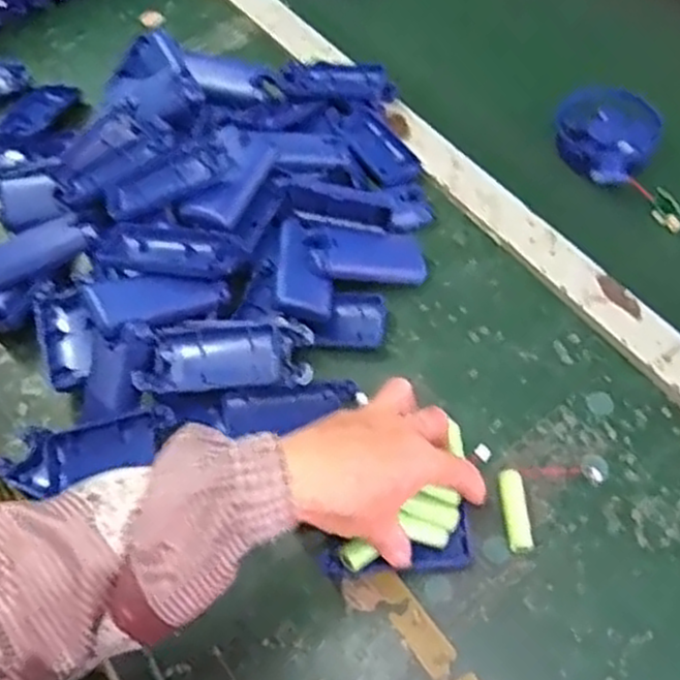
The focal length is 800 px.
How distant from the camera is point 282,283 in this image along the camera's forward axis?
1.914 feet

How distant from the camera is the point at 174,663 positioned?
490 millimetres

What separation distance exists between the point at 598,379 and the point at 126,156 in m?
0.40

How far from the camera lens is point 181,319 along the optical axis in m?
0.56

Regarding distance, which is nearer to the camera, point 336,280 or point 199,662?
point 199,662

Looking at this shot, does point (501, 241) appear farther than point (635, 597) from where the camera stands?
Yes

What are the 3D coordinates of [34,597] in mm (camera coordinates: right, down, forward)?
(-140, 118, 381)

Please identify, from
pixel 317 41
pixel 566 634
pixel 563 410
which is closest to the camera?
pixel 566 634

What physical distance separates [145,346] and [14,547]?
186 mm

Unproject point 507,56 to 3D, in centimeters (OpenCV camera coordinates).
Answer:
(22.2, -37.4, 104.7)

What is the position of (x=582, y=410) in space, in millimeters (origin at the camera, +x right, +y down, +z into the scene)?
(170, 50, 554)

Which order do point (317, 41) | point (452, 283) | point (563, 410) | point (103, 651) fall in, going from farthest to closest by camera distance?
point (317, 41) → point (452, 283) → point (563, 410) → point (103, 651)

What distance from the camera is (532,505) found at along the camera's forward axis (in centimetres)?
51.6

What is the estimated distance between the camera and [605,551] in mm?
498

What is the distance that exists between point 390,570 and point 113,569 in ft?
0.59

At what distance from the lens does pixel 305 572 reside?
1.677 feet

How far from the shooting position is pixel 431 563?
0.50m

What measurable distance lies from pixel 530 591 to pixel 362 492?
14.6 cm

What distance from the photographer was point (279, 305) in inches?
22.66

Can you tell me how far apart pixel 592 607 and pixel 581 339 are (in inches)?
7.66

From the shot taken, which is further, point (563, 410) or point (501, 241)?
point (501, 241)

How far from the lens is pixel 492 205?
662mm

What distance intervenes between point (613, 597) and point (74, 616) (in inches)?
12.10
